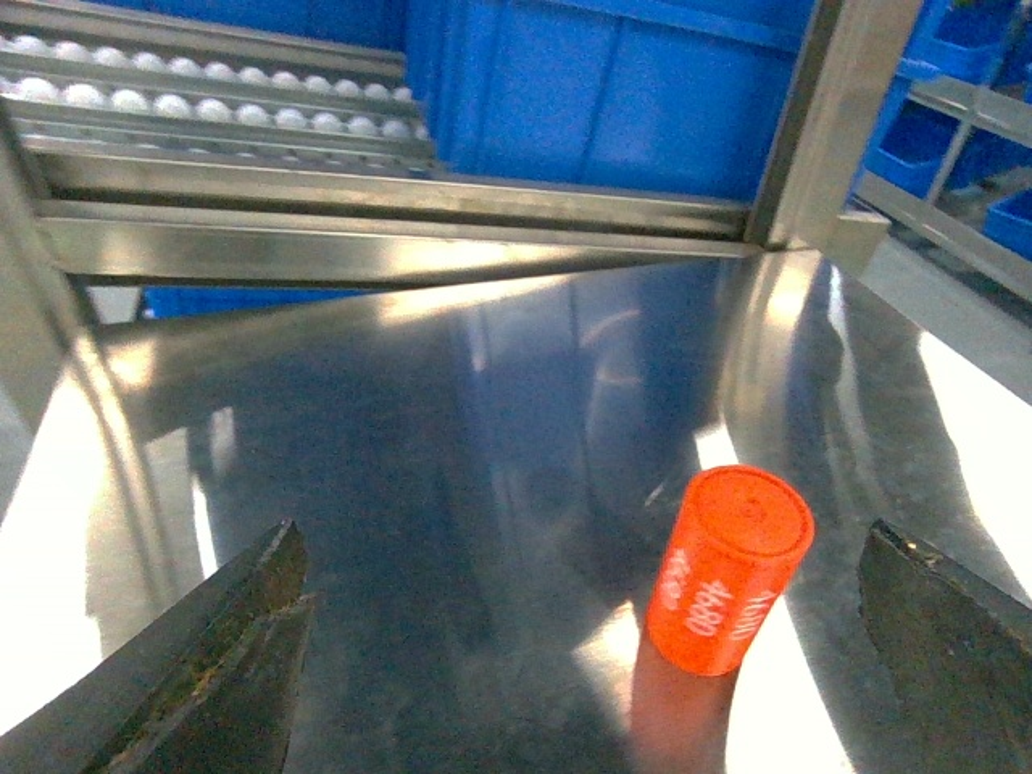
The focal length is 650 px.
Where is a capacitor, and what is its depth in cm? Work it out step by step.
Position in the image: (731, 568)
Edge pixels: (669, 540), (775, 599)
Size in pixels = √((775 - 669)² + (599 - 540)²) = 121 px
Real size ≈ 4.4 cm
Distance from the camera = focal length · real size / size in pixels = 650 · 4.4 / 121 = 23.6 cm
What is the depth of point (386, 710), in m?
0.263
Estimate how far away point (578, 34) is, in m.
0.524
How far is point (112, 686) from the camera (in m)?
0.066
